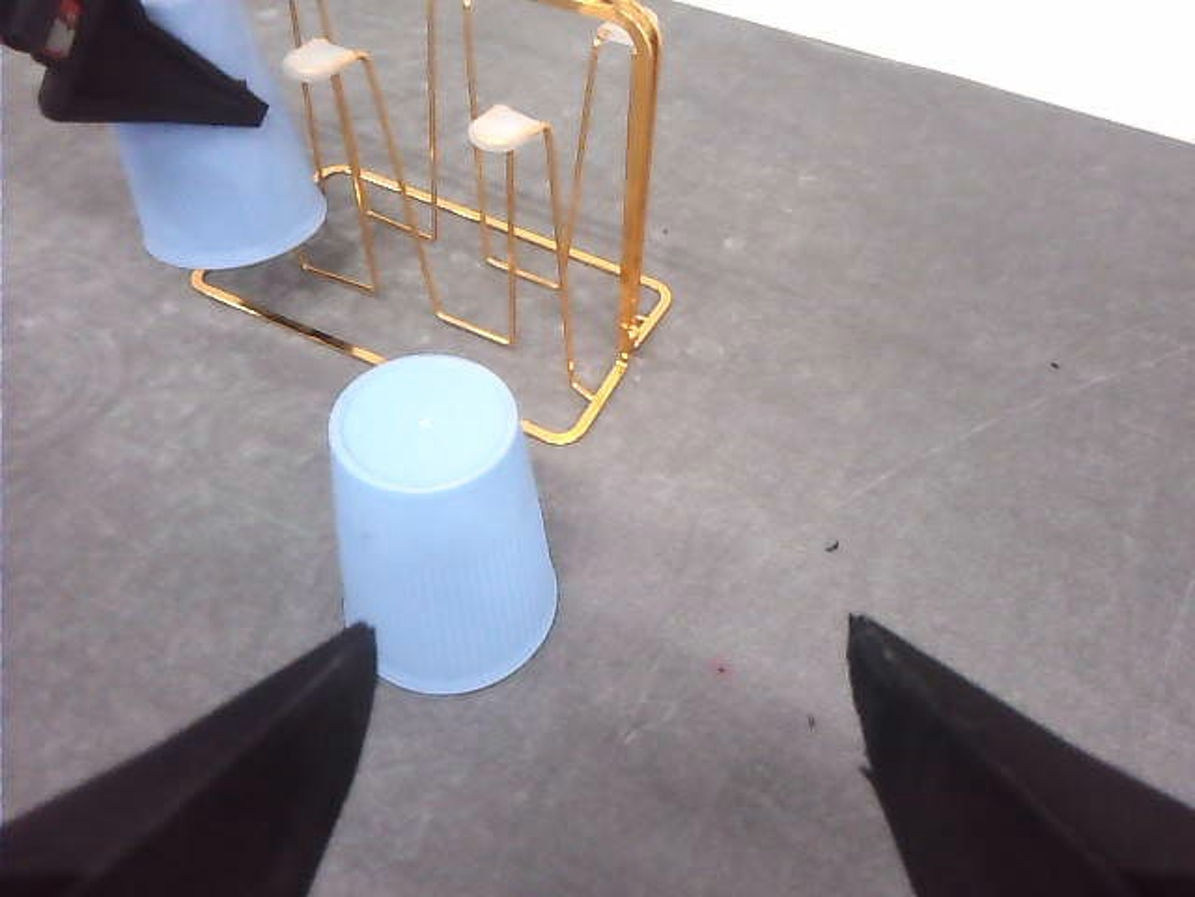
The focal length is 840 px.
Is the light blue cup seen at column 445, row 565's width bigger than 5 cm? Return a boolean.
True
